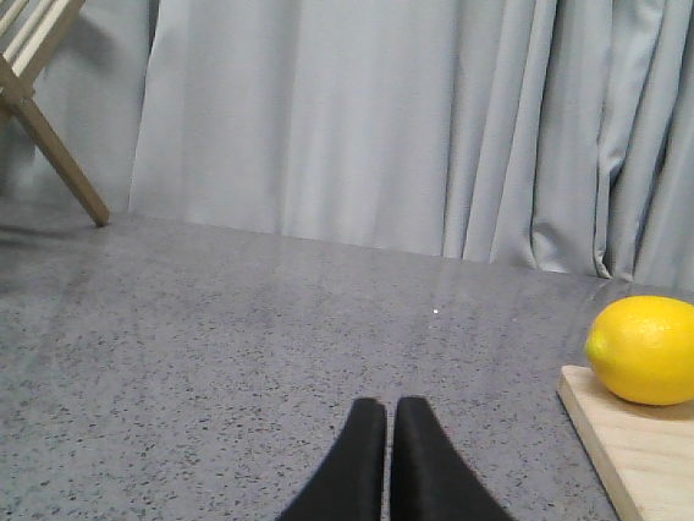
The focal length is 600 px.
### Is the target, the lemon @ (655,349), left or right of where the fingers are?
Right.

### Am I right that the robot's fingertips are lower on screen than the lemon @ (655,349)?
Yes.

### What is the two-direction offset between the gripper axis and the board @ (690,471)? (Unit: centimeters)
Right 15.1 cm, down 12.7 cm.

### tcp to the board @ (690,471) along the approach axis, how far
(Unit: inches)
Around 5.8 in.

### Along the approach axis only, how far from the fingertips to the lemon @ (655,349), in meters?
Around 0.200 m.

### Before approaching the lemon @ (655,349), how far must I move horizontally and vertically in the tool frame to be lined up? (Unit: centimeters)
Right 14.9 cm, down 8.8 cm.

